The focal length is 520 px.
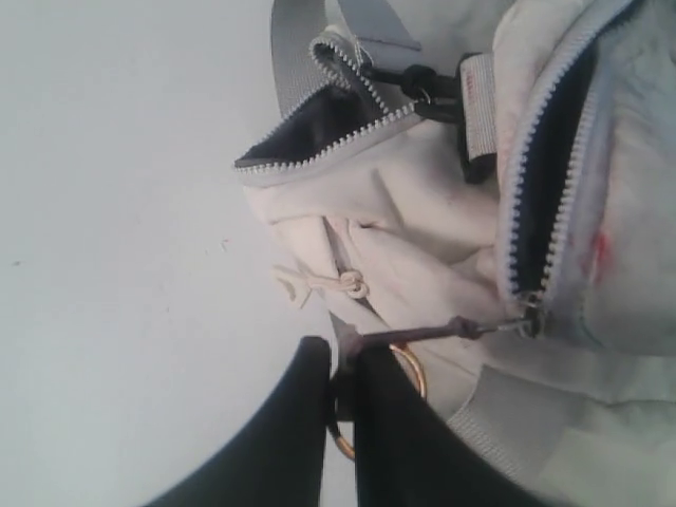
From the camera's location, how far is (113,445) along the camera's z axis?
278mm

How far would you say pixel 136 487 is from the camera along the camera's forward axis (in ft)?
0.90

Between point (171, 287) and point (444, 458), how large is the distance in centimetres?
25.0

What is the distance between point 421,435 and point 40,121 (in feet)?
1.01

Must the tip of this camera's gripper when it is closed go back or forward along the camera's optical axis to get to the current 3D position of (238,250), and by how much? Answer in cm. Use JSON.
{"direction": "forward", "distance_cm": 18.5}

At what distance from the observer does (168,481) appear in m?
0.28

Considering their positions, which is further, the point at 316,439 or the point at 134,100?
the point at 134,100

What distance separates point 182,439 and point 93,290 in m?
0.10

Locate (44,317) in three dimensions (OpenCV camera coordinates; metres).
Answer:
(-0.158, 0.047, 0.286)

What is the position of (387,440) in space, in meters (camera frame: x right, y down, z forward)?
(0.007, 0.031, 0.076)

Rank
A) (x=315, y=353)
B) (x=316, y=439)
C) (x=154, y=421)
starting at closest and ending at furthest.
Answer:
(x=316, y=439)
(x=315, y=353)
(x=154, y=421)

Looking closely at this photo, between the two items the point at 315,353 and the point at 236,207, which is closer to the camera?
the point at 315,353

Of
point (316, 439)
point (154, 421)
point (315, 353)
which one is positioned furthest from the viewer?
point (154, 421)

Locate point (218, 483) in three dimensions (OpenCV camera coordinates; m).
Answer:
(-0.014, 0.031, 0.063)

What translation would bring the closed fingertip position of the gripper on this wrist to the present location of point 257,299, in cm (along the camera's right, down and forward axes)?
(-4.7, 0.8, 18.1)

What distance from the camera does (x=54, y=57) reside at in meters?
0.31

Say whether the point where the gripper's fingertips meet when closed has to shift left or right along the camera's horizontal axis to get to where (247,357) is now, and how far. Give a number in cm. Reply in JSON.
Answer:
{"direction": "left", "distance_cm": 5.1}

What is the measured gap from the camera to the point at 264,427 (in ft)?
0.26

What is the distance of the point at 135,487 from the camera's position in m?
0.28

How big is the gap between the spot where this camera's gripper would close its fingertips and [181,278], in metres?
0.20

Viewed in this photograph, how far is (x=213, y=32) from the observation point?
33.0cm

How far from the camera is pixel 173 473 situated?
0.915ft

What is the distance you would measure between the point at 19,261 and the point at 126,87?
0.12m

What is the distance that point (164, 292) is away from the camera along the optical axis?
296 millimetres

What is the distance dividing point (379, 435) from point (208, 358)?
231 mm

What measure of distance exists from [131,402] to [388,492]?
0.26 metres

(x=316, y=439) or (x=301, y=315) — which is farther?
(x=301, y=315)
